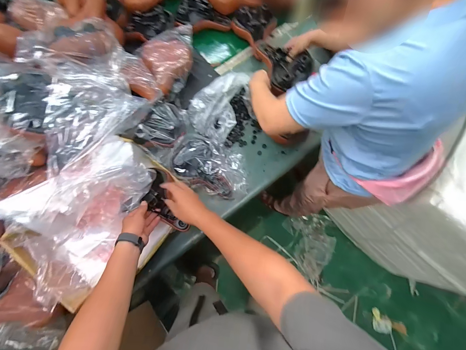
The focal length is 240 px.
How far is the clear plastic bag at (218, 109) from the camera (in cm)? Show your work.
Endpoints: (243, 72), (209, 138)
Physical size ~ 29.8 cm
Size in pixels = sqrt((243 - 209)**2 + (138 - 72)**2) = 74 px
Distance from the camera = focal length * physical size / size in pixels = 240 * 29.8 / 74 = 96.6 cm
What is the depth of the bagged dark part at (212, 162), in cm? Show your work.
Endpoints: (173, 149), (246, 185)
Physical size ~ 29.6 cm
Size in pixels = sqrt((246 - 173)**2 + (185 - 149)**2) = 81 px
Distance from the camera = focal length * physical size / size in pixels = 240 * 29.6 / 81 = 87.7 cm
